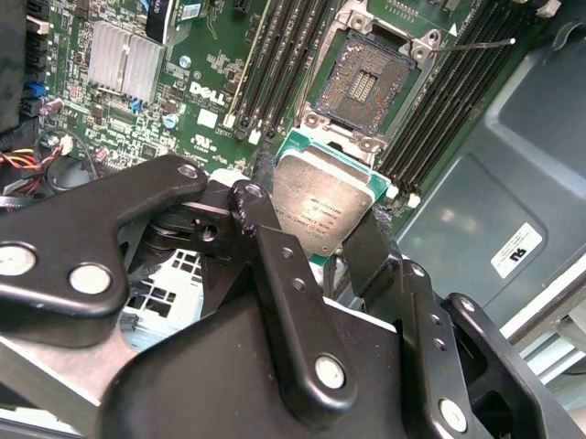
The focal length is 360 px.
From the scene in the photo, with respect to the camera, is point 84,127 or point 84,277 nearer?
point 84,277

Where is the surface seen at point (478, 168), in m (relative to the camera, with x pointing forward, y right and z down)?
(0.251, 0.130, -0.034)

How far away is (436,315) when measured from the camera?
9.8cm

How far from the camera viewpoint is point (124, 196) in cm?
8.5

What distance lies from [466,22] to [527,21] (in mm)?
39

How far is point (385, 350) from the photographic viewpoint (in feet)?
0.279

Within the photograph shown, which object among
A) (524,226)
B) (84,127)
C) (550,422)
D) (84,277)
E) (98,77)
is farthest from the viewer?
(84,127)

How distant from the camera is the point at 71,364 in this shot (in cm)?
6.0

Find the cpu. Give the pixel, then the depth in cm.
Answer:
[326, 206], 14.6 cm

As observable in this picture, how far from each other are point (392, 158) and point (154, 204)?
23.0 cm

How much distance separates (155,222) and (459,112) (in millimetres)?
243

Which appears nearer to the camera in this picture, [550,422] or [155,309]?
[550,422]

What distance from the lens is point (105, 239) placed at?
7.2 cm

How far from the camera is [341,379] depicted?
64mm

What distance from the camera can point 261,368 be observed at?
67 mm

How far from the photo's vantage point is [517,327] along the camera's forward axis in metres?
0.171

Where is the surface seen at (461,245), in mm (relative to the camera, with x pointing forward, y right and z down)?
(239, 113, 19)
